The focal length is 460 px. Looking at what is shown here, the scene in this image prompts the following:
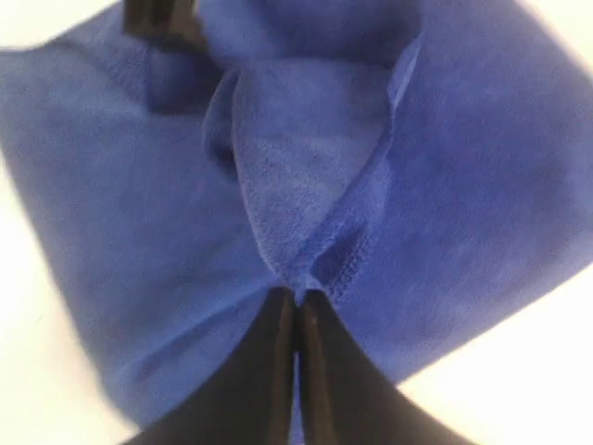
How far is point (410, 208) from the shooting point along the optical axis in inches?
9.52

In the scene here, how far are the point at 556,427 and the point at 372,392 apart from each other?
19.7cm

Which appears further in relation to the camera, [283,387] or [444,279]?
[444,279]

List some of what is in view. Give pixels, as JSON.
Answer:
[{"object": "towel", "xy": [306, 185]}]

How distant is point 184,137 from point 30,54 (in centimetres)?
12.1

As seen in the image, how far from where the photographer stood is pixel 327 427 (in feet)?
0.204

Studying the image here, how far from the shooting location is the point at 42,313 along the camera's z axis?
254 mm

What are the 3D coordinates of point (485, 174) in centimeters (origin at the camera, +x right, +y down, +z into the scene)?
(10.1, -1.4, 24.2)

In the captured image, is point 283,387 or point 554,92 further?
point 554,92

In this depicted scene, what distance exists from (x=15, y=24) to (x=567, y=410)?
39.0cm

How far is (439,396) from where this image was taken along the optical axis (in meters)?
0.225

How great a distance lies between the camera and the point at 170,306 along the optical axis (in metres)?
0.237

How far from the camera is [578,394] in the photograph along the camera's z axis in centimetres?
21.9

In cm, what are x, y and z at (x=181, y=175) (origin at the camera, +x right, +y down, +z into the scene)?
(-6.5, -1.5, 26.1)

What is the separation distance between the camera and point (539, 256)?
0.231 m

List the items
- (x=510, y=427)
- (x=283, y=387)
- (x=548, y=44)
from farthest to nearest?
(x=548, y=44), (x=510, y=427), (x=283, y=387)

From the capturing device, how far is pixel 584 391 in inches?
8.62

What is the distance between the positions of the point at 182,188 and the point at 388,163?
0.115 metres
